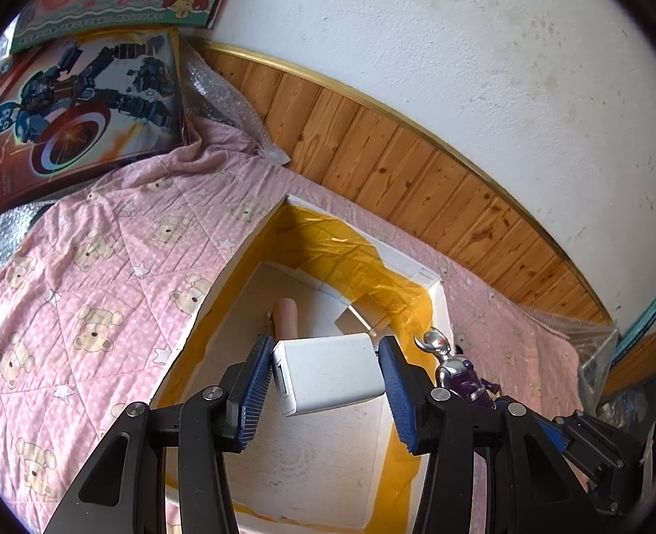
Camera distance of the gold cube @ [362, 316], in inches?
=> The gold cube @ [362, 316] sits about 13.0 inches away.
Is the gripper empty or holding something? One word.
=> Holding
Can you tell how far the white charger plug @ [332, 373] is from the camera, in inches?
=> Looks like 3.9 inches.
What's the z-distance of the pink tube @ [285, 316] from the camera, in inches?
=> The camera is 11.5 inches from the pink tube @ [285, 316].
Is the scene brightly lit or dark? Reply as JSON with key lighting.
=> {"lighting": "brightly lit"}
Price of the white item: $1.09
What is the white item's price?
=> $1.09
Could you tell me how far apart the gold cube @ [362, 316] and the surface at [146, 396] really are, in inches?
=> Roughly 10.4 inches.
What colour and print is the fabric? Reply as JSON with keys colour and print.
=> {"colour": "pink", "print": "teddy bears and stars"}
